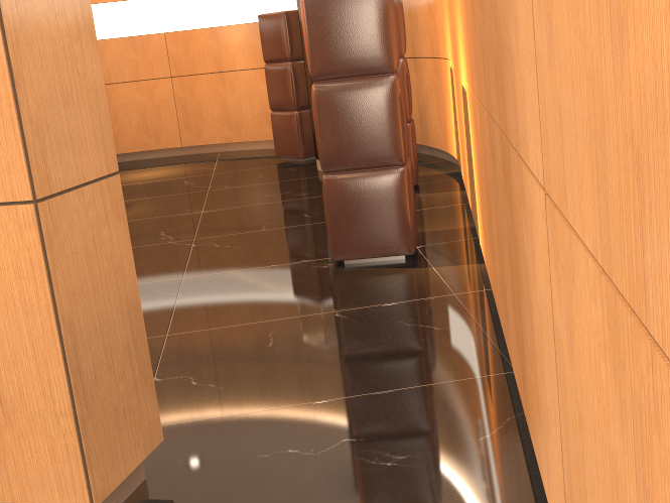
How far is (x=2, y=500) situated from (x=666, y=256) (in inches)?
85.5

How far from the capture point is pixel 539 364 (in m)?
2.04

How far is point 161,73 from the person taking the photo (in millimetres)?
10493

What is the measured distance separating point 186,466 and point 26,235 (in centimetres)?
96

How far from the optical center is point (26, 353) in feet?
7.62

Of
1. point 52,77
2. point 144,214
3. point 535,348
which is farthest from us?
point 144,214

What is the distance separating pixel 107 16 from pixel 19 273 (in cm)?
874

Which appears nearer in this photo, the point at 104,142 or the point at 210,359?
the point at 104,142

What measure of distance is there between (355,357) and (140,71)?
777 cm

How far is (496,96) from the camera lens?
2569 millimetres

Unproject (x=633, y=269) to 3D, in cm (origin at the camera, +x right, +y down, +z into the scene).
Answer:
(31, 2, 92)

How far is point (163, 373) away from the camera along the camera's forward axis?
3625 mm

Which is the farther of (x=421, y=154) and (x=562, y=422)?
(x=421, y=154)

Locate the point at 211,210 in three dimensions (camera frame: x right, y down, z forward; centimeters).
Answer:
(-97, -32, 702)

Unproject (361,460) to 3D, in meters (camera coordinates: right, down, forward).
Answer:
(0.08, 0.62, 2.70)

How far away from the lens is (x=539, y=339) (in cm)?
198

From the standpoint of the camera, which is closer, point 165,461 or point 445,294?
point 165,461

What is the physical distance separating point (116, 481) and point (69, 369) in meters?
0.39

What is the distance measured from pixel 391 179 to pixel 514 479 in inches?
97.4

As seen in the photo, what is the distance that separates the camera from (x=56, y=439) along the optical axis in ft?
7.77

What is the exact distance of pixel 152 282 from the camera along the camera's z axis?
199 inches

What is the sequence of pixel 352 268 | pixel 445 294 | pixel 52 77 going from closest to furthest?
pixel 52 77
pixel 445 294
pixel 352 268

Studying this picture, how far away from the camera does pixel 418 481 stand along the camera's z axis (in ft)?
8.33
